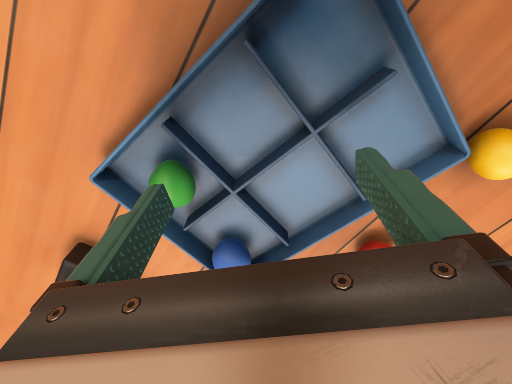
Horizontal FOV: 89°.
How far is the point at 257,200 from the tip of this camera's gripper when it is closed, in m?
0.072

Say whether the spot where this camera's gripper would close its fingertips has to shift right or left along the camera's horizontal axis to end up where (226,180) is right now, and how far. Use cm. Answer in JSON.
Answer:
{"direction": "left", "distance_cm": 2.4}

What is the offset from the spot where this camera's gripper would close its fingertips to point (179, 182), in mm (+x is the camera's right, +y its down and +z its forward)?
(-56, -1, 32)

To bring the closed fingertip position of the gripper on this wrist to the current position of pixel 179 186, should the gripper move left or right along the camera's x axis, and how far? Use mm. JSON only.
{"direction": "left", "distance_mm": 56}

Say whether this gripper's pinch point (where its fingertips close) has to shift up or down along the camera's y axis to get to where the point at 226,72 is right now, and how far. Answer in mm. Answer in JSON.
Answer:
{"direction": "up", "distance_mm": 73}

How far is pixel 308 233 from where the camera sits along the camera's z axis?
230 millimetres

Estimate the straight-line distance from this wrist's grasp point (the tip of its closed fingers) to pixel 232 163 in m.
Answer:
0.059

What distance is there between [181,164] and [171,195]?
25 millimetres

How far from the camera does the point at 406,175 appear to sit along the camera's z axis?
108 mm

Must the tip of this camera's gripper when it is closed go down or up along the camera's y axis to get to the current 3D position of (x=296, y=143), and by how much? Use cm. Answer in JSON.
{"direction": "up", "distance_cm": 2.7}

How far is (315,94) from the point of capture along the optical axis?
177 millimetres

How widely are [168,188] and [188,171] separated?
0.072 feet

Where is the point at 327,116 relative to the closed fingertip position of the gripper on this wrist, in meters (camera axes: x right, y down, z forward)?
(0.046, -0.044, 0.020)

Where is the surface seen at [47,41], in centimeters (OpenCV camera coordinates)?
(-13.4, -9.7, 16.7)

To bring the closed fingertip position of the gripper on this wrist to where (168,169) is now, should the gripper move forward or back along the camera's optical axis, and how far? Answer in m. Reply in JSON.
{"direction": "forward", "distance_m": 0.030}

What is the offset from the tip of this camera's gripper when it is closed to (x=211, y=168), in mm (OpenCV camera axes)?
(-34, -11, 38)

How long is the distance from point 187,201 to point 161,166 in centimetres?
3.2

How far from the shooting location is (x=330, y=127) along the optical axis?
18.8 centimetres

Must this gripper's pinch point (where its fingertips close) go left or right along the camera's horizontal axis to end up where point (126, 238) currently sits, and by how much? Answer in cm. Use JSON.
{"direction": "left", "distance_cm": 5.8}

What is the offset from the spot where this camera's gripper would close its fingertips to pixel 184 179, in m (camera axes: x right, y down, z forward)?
(-0.053, -0.003, 0.035)
